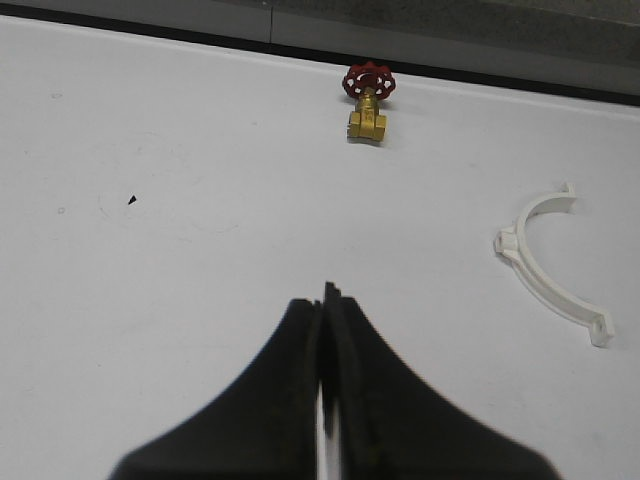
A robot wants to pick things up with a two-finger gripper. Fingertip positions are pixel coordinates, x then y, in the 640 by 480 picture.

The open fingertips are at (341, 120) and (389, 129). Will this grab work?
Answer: Yes

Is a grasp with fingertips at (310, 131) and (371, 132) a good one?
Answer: No

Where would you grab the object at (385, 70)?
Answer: [[344, 104], [388, 112]]

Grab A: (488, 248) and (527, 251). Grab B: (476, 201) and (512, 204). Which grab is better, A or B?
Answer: A

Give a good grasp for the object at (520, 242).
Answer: [[478, 249], [542, 265]]

